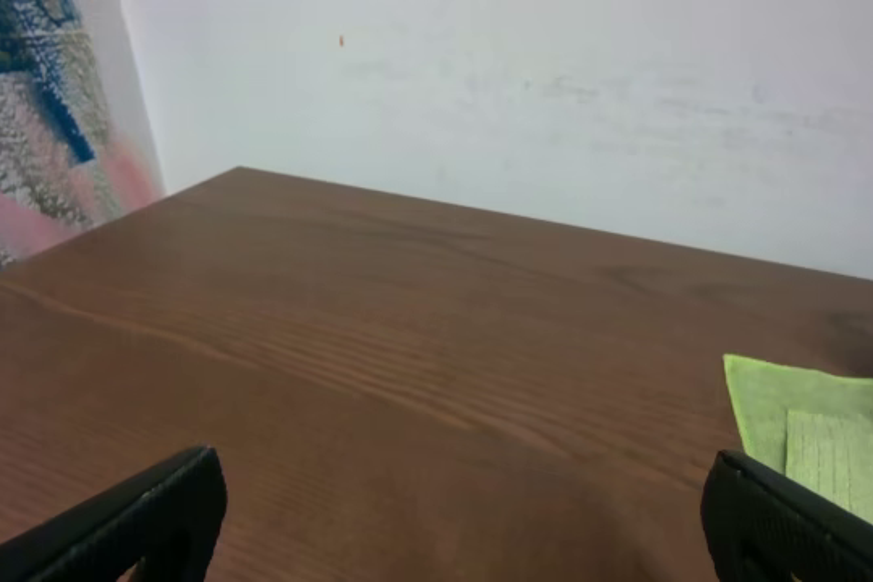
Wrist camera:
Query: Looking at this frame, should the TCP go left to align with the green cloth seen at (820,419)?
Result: No.
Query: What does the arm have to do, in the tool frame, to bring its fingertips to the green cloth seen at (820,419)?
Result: Right by 24.6 cm, down by 16.3 cm, forward by 21.0 cm.
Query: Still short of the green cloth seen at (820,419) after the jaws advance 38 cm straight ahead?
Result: No.
